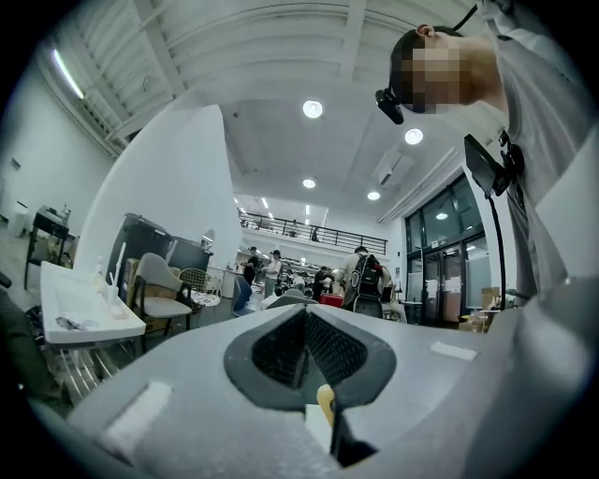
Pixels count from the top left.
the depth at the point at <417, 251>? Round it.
443cm

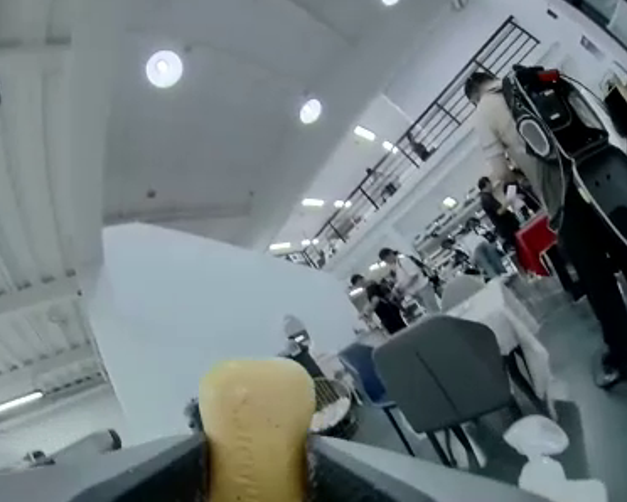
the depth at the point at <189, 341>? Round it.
232cm

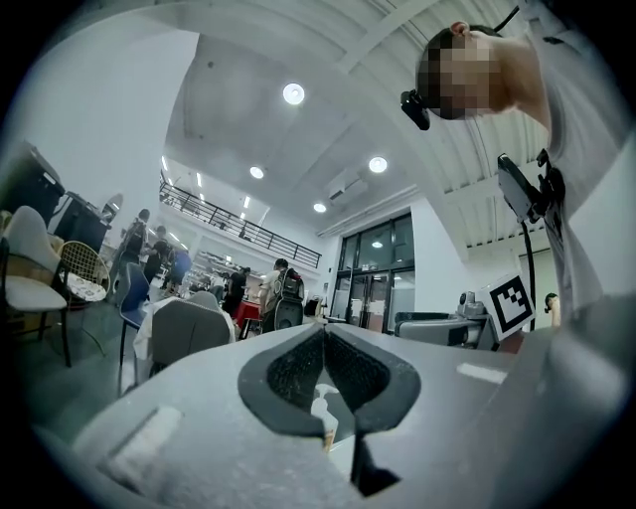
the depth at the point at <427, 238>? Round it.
352cm

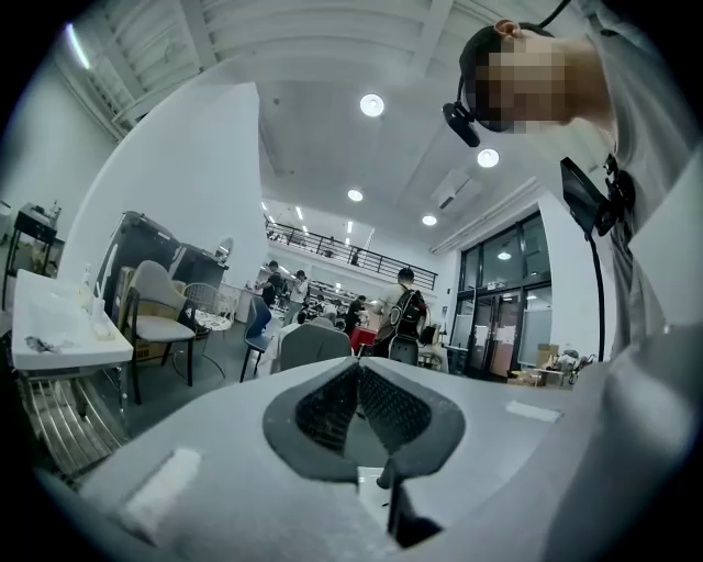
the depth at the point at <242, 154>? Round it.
206cm

